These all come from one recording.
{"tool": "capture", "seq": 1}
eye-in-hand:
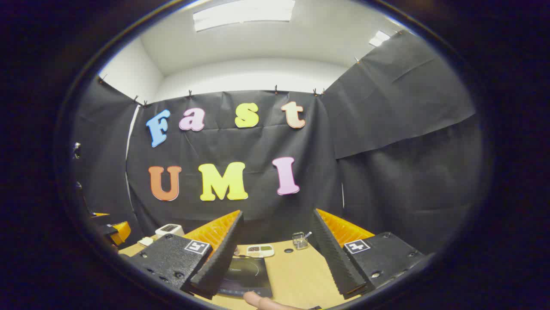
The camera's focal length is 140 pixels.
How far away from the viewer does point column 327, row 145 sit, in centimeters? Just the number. 108.5
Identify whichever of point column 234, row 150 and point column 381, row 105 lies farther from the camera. point column 234, row 150
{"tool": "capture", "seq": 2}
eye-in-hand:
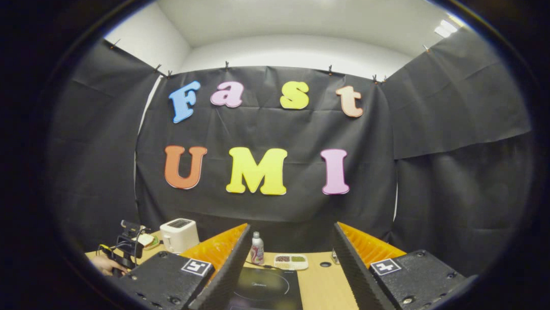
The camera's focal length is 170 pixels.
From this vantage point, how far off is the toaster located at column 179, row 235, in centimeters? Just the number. 57.1
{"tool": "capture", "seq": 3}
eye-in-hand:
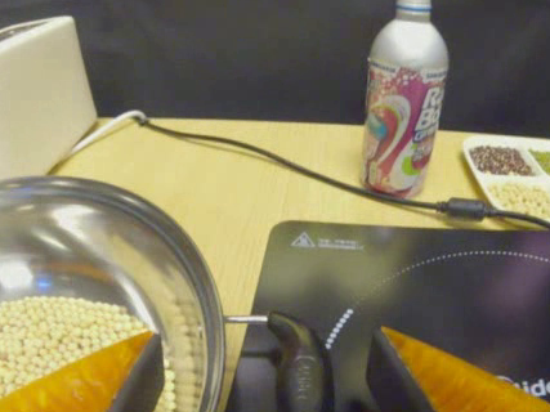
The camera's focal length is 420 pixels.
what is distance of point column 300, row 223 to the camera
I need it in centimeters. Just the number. 26.4
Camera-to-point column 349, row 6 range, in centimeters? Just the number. 50.3
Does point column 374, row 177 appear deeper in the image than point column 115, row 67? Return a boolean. False
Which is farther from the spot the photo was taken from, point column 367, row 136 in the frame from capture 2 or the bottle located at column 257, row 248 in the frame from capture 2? point column 367, row 136 in the frame from capture 2
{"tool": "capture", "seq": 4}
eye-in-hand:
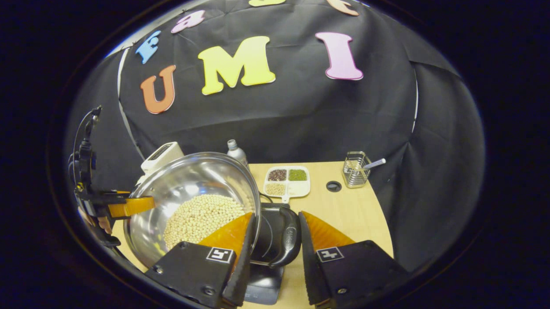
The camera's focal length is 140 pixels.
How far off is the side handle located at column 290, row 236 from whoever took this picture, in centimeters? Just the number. 10.0
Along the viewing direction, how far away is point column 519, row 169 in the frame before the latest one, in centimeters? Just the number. 37.5
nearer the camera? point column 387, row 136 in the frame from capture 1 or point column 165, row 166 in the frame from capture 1 point column 387, row 136 in the frame from capture 1
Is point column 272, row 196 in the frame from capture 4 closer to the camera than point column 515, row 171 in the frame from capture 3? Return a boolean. False
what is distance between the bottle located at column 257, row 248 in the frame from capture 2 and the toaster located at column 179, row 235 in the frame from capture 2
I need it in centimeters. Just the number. 37.6
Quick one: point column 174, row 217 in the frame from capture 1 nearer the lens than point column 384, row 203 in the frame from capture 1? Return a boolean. False
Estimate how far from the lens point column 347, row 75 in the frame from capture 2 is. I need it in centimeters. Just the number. 112.2
